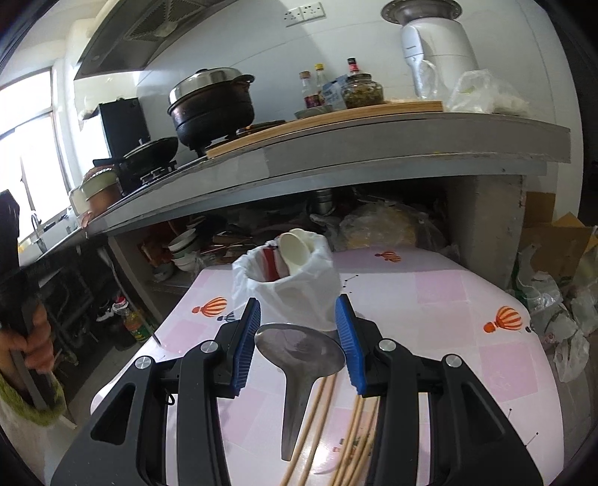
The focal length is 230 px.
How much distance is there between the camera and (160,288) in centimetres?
95.4

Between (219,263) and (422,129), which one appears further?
(219,263)

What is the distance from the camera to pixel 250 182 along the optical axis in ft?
1.357

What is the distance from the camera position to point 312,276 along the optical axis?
0.242 metres

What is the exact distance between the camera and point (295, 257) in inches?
11.88

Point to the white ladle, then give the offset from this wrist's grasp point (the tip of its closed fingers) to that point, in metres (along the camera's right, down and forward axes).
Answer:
[295, 251], offset (-0.002, -0.031, 0.168)

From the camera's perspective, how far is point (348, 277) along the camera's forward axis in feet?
1.528

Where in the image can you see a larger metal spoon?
(295, 355)

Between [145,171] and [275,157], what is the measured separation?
0.744 m

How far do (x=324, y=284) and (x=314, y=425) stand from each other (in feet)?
0.608

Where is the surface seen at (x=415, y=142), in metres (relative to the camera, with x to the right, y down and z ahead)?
(0.178, -0.155, 0.284)

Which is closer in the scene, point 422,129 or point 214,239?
point 422,129

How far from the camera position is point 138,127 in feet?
3.303

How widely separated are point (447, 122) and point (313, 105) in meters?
0.627

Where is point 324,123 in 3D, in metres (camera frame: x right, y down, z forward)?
(0.046, -0.196, 0.328)

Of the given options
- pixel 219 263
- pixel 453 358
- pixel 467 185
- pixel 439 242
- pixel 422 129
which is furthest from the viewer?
pixel 219 263

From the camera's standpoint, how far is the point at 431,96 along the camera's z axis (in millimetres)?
335

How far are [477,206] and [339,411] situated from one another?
1.383ft

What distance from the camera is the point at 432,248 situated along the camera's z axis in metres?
0.540
